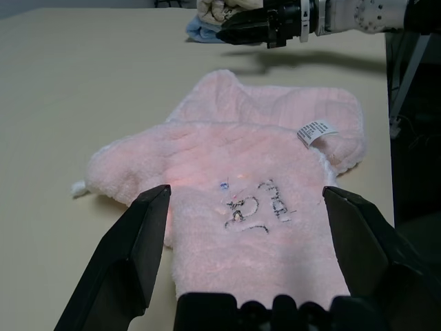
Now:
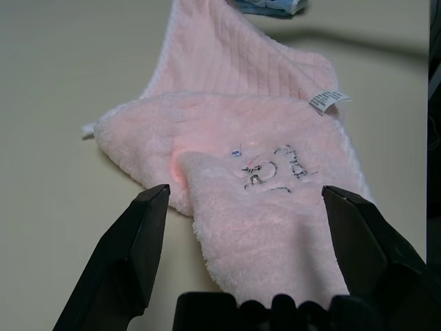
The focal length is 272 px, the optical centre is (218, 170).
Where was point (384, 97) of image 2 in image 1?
[352, 113]
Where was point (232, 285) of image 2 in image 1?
hidden
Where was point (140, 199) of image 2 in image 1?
on the gripper
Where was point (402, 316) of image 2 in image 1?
on the gripper
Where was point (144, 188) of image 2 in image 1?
hidden
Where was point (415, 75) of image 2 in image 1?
[378, 89]
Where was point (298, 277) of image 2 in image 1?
hidden
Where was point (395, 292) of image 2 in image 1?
on the gripper
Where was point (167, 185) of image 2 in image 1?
on the gripper
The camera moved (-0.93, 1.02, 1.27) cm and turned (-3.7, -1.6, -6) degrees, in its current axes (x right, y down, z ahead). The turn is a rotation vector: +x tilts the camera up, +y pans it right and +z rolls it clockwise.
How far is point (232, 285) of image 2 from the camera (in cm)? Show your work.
Same point in image 1: hidden, so can't triangulate
Depth by eye: about 11.9 cm
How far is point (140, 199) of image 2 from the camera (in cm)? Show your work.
Same point in image 1: it moves with the camera, so can't triangulate
Depth by eye: about 9.9 cm
